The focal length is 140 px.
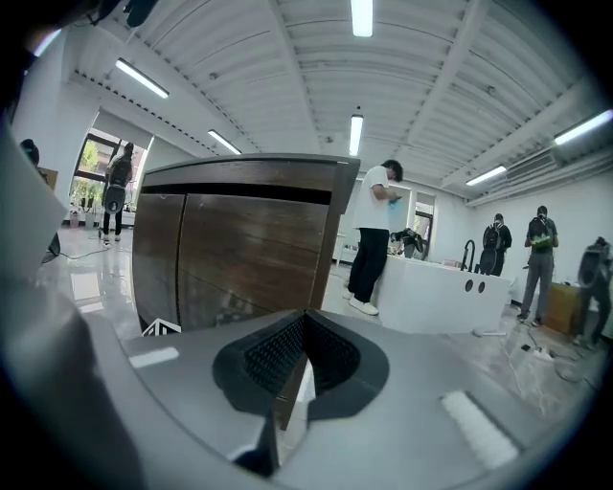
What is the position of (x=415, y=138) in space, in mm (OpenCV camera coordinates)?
(2052, -1829, 1991)

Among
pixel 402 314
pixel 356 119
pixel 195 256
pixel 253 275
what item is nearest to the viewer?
pixel 253 275

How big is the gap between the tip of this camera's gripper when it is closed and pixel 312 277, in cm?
12.1

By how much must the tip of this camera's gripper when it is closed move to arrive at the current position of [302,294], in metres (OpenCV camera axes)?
(0.003, 0.042, 0.123)

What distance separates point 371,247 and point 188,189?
1403 mm

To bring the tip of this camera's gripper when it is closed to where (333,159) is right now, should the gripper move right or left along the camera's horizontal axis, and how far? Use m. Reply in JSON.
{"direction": "right", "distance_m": 0.055}

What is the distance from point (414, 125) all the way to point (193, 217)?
3.274 metres

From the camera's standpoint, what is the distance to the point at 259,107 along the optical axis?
2222mm

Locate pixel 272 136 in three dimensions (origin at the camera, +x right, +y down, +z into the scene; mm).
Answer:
(-810, -2527, 3188)

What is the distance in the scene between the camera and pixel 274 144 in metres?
3.580

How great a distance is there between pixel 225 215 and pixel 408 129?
132.72 inches

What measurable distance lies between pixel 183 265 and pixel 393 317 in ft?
4.182

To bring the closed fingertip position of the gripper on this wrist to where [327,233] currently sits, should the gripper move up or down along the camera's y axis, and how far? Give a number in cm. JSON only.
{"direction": "up", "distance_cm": 5.9}

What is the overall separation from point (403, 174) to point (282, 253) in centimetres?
476.1

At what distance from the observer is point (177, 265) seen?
0.305 metres

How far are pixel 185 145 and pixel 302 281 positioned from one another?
17.893 feet

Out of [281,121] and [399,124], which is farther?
[281,121]

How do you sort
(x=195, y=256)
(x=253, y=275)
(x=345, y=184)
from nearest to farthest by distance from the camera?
(x=345, y=184) → (x=253, y=275) → (x=195, y=256)

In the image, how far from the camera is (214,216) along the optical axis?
0.901 ft

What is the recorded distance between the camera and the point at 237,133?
2987 millimetres

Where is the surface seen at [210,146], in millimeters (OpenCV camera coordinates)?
(-3101, -2951, 3819)

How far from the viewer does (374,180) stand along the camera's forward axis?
1359 mm

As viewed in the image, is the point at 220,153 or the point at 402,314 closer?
the point at 402,314

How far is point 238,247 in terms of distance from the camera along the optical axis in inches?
10.20

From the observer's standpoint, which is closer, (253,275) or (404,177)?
(253,275)

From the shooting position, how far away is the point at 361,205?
143.4cm

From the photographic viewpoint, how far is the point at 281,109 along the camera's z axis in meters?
2.254
